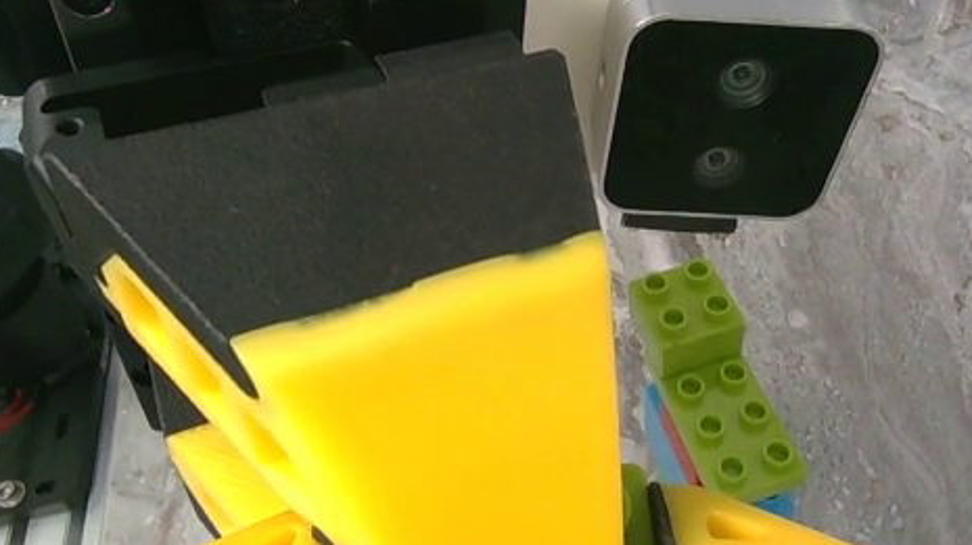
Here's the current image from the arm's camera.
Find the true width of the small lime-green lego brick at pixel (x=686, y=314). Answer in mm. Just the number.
33

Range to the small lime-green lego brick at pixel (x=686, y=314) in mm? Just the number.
280

